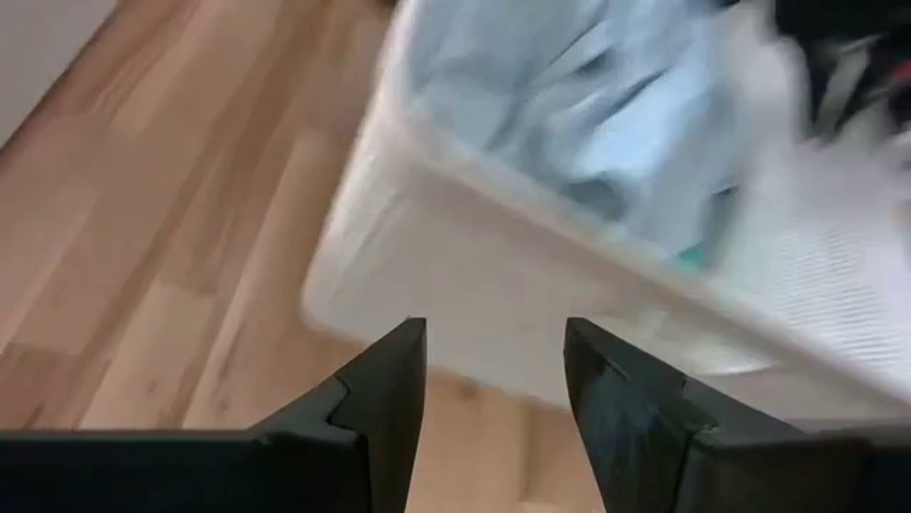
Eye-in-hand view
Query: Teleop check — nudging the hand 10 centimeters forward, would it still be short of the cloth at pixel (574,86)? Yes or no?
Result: yes
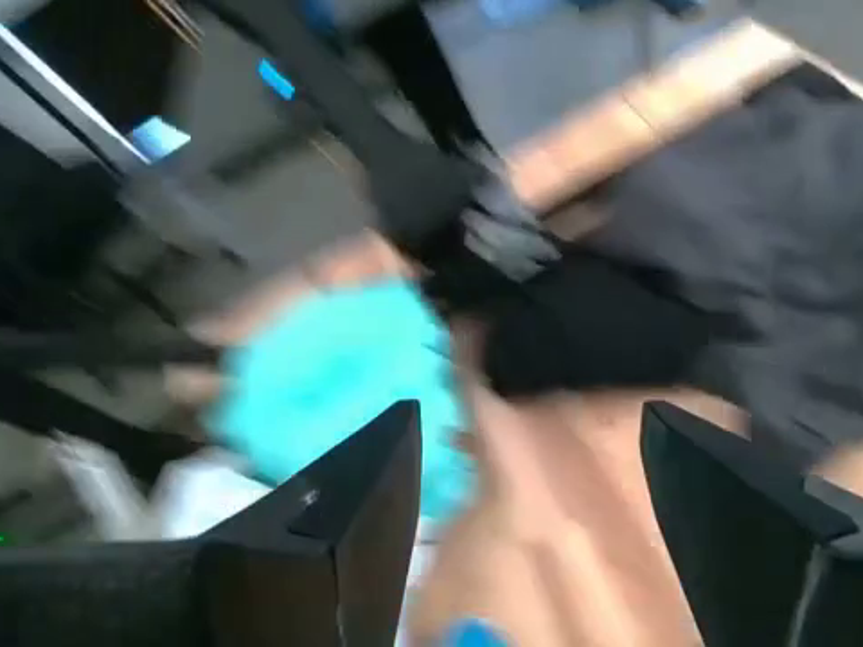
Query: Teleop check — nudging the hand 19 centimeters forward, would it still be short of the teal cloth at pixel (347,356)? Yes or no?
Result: yes
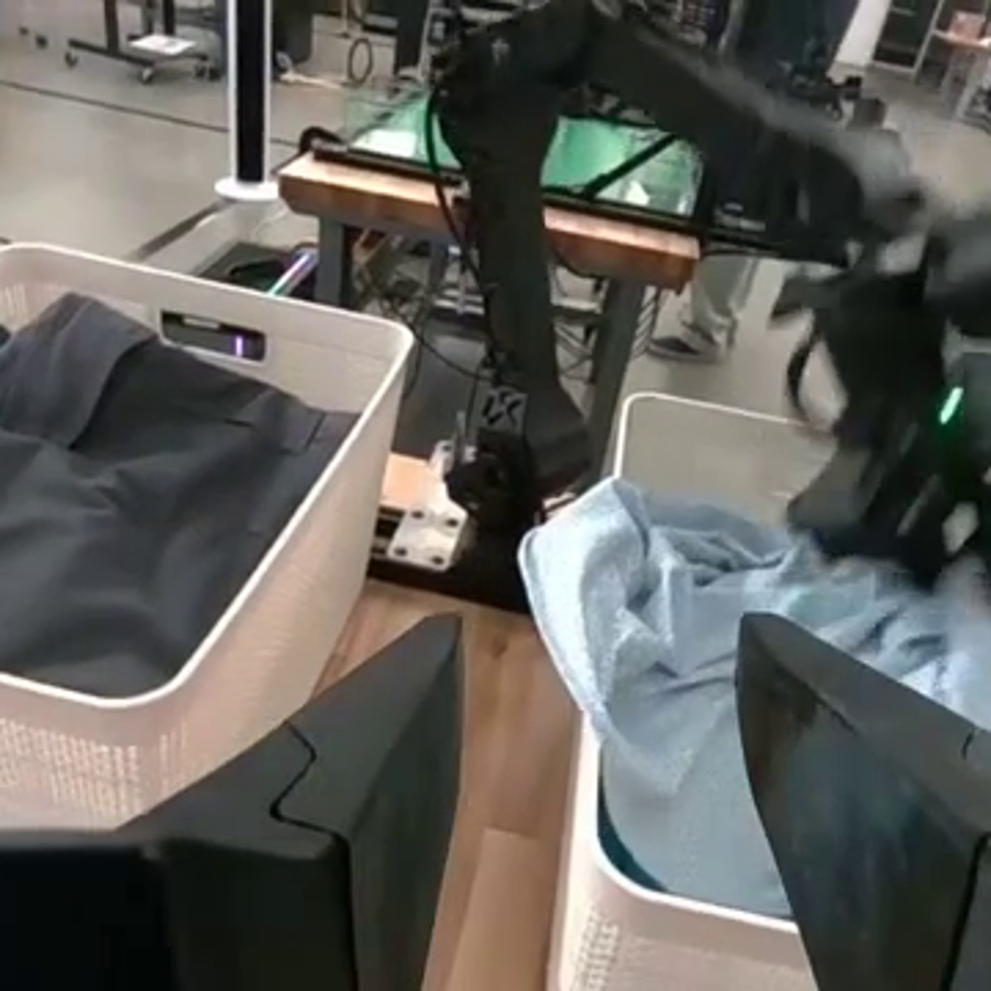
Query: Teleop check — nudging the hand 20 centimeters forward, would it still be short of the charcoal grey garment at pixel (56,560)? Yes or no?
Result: yes
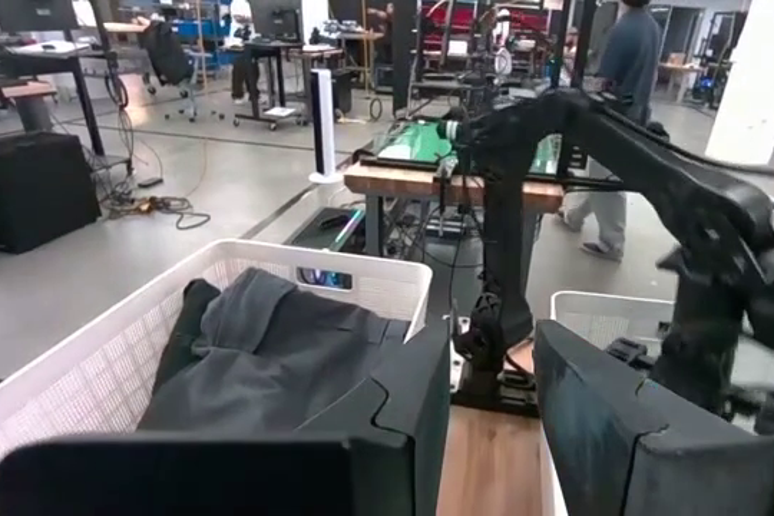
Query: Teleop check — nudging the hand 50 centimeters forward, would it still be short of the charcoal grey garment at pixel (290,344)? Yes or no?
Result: no
